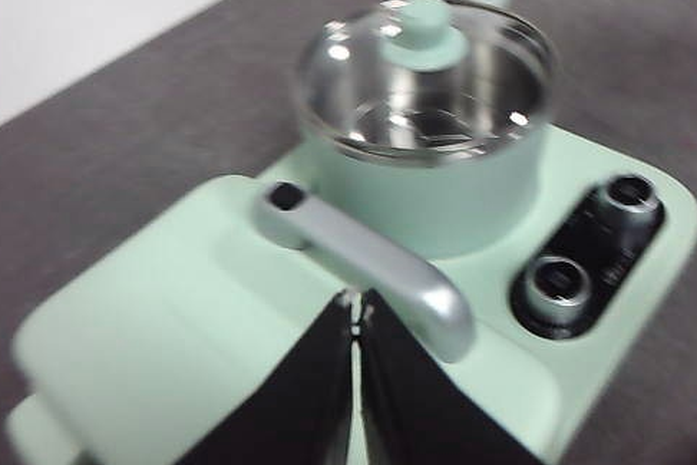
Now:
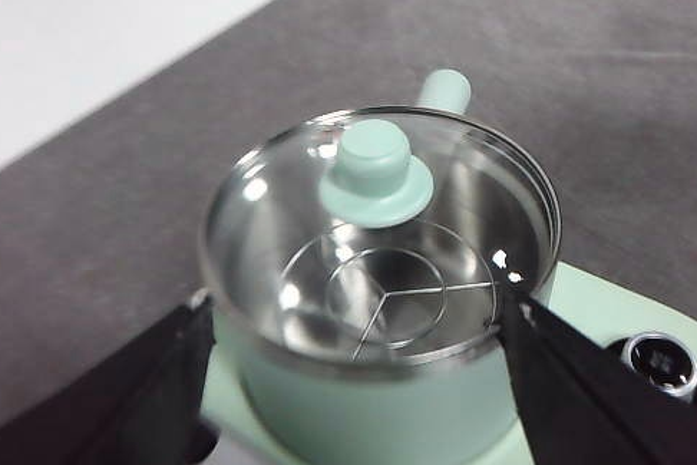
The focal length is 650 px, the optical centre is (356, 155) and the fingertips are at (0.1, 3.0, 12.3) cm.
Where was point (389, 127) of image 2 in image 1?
[437, 0]
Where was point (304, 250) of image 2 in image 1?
[368, 111]
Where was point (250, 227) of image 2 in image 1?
[333, 78]
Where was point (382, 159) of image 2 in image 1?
[428, 21]
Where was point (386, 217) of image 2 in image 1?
[427, 64]
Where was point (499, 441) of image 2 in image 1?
[500, 238]
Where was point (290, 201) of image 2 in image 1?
[360, 65]
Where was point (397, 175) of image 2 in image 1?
[439, 34]
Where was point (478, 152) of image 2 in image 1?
[502, 33]
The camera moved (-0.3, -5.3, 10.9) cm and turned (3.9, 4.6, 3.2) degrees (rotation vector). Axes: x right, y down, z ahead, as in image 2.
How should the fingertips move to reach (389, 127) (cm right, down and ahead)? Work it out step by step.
In image 1: (437, 0)
Lens distortion: small
Corrected for the turn = (437, 0) rotated by (-3.9, -4.6, -3.2) degrees = (376, 44)
Disparity in y = 44 - 127 = -83 px
Pixels from centre = 44 - 155 = -111 px
Depth = (focal length * move down - pixels from centre * move ahead) / disparity = (650 * (-5.3) - (-111) * 10.9) / (-83) = (-3445 - (-1209.9)) / (-83) = -2235.1 / (-83) = 26.9 cm
Right of the camera = (x - centre x) * depth / focal length = (389 - 356) * 26.9 / 650 = 1.4 cm
Down from the camera = (y - centre y) * depth / focal length = (127 - 155) * 26.9 / 650 = -1.2 cm
Offset = (right, down, depth) - fingertips = (1.4, -1.2, 26.9) - (0.1, 3.0, 12.3) = (1.3, -4.2, 14.6) cm
Between the fingers? no
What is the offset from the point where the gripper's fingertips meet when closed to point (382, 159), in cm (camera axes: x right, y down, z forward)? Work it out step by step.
In image 1: (428, 21)
Lens distortion: small
Corrected for the turn = (428, 21) rotated by (-3.9, -4.6, -3.2) degrees = (369, 65)
Disparity in y = 65 - 159 = -94 px
Pixels from centre = 65 - 155 = -90 px
Depth = (focal length * move down - pixels from centre * move ahead) / disparity = (650 * (-5.3) - (-90) * 10.9) / (-94) = (-3445 - (-981)) / (-94) = -2464 / (-94) = 26.2 cm
Right of the camera = (x - centre x) * depth / focal length = (382 - 356) * 26.2 / 650 = 1.0 cm
Down from the camera = (y - centre y) * depth / focal length = (159 - 155) * 26.2 / 650 = 0.2 cm
Offset = (right, down, depth) - fingertips = (1.0, 0.2, 26.2) - (0.1, 3.0, 12.3) = (0.9, -2.8, 13.9) cm
Between the fingers? no
